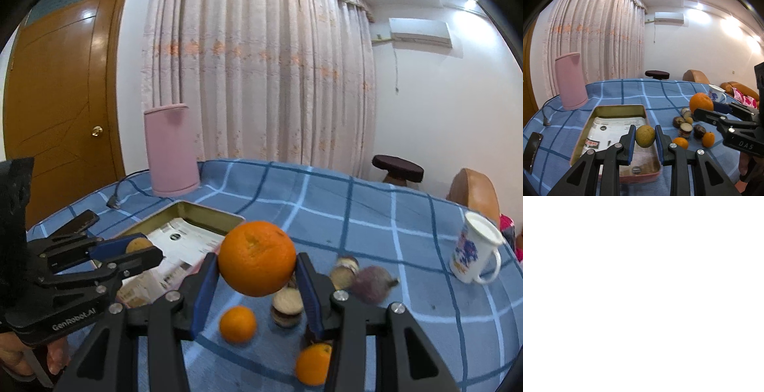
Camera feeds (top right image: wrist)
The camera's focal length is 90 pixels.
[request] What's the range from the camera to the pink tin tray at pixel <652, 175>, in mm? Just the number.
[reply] 102
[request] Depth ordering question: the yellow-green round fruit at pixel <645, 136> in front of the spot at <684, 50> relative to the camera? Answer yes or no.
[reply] yes
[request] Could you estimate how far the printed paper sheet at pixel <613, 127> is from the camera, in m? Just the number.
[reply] 0.239
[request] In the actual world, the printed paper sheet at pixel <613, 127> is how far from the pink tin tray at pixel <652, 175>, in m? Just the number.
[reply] 0.172
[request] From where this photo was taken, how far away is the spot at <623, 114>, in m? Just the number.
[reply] 0.281
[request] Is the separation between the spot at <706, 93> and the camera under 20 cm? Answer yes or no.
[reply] no
